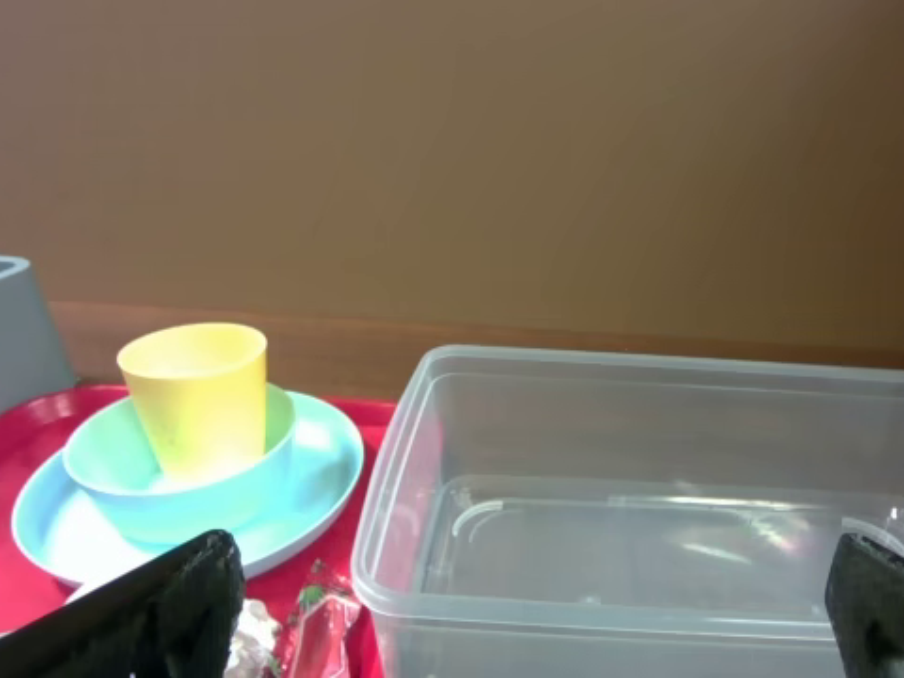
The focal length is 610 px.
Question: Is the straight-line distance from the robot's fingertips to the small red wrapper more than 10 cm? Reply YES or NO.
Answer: YES

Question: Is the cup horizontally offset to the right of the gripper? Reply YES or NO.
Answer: NO

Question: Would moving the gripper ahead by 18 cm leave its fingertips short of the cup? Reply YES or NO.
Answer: YES

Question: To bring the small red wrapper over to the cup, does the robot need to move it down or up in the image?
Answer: up

